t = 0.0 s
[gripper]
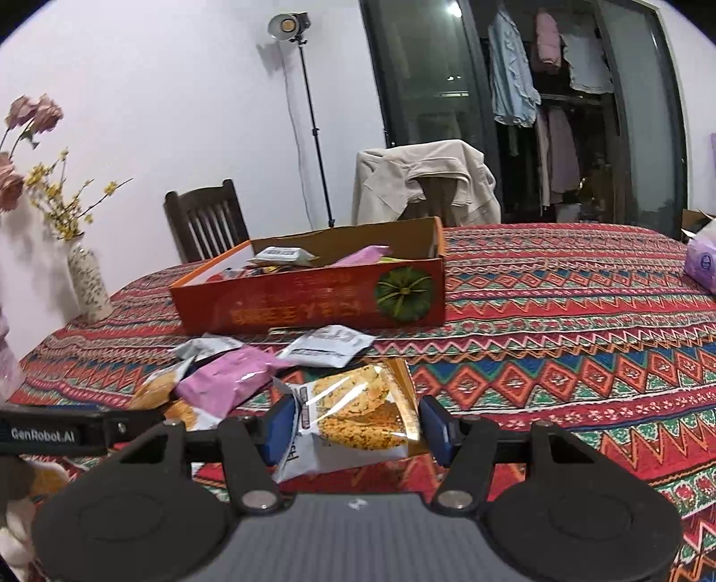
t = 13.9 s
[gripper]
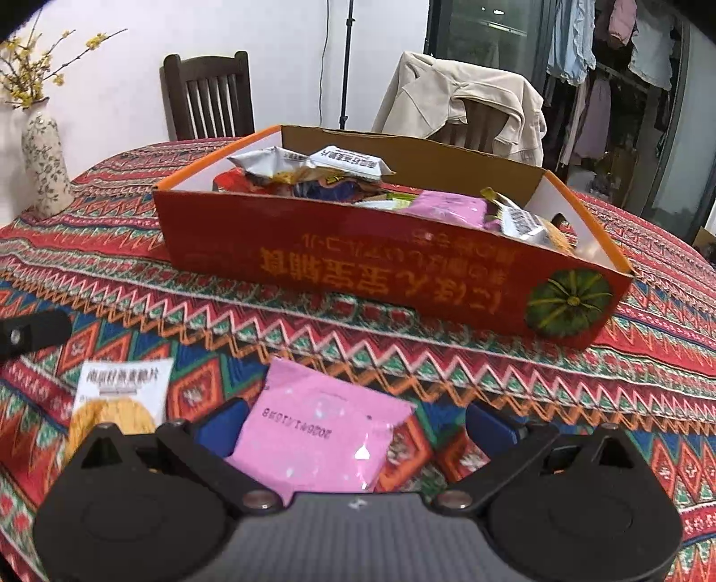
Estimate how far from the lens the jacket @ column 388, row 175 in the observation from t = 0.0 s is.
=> about 46.0 inches
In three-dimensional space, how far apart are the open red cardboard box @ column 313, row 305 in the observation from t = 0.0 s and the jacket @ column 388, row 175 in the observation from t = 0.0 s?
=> about 39.5 inches
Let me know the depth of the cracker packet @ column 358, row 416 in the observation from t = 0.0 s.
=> about 4.9 inches
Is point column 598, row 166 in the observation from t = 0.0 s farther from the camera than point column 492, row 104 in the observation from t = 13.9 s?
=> yes
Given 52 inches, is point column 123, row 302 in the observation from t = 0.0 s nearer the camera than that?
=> yes
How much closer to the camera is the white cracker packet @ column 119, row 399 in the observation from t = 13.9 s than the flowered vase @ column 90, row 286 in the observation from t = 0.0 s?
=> 15.0 inches
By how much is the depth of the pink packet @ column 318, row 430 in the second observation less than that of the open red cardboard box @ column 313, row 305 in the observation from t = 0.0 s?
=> 8.4 inches
